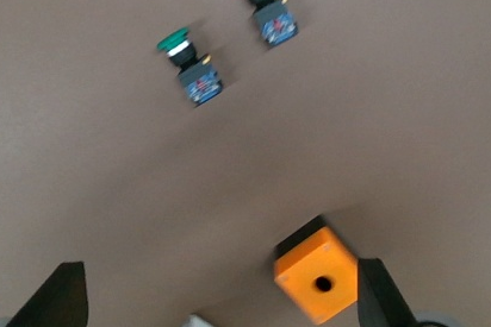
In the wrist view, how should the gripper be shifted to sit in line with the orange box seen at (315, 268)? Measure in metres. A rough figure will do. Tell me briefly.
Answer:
Roughly 0.08 m to the right and 0.16 m down.
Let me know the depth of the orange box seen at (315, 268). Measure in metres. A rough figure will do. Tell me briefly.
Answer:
Approximately 0.50 m.
